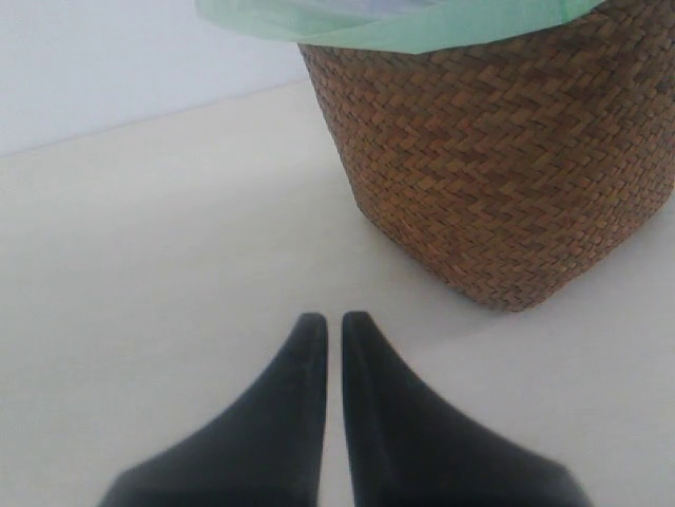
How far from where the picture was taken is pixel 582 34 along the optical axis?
194 mm

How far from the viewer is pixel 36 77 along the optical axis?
0.603 m

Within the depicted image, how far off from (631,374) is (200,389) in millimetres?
242

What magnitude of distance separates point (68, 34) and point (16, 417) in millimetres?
421

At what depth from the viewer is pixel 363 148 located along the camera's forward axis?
30.3 cm

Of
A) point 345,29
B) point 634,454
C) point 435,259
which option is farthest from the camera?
point 435,259

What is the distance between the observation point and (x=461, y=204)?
0.270 meters

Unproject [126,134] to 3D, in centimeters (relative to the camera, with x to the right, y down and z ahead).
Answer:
(-25.7, -11.7, 64.1)

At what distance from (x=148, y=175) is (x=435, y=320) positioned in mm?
360

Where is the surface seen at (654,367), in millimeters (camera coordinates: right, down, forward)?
(164, 70, 270)

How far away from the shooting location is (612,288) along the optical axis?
31.5cm

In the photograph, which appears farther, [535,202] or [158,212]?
[158,212]

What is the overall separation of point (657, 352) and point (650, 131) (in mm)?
116

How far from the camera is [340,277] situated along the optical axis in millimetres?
372

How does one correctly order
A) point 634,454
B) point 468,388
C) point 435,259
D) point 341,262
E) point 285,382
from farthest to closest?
point 341,262, point 435,259, point 468,388, point 634,454, point 285,382

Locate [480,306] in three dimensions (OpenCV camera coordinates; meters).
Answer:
(0.091, 0.048, 0.326)

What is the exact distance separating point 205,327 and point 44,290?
0.166 m

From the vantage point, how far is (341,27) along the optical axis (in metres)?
0.217

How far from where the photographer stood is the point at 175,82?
0.632m

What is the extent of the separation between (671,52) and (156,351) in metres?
0.335

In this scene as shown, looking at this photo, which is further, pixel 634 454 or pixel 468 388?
pixel 468 388

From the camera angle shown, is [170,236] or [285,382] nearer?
[285,382]

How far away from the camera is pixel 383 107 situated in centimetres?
25.8
